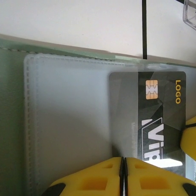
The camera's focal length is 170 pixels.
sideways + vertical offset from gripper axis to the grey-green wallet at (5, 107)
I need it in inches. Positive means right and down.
(-1.7, -1.7)

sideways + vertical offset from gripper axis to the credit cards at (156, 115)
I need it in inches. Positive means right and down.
(+0.8, -0.8)

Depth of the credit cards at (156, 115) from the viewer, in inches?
4.0

